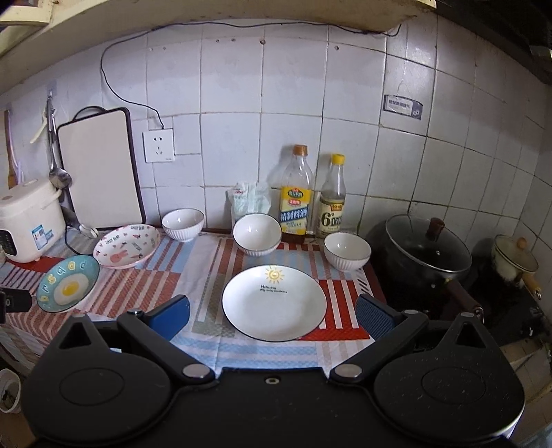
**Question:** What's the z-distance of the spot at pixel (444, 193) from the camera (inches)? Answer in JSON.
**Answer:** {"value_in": 25.5}

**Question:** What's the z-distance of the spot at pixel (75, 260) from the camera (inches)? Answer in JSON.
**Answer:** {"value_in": 20.9}

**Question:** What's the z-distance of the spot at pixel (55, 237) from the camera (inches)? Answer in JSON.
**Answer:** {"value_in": 23.7}

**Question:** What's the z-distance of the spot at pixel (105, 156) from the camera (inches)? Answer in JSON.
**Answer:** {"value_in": 23.1}

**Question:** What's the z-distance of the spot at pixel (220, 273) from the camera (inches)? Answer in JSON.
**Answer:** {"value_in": 22.6}

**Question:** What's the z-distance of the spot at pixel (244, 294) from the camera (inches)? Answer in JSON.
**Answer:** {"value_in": 20.1}

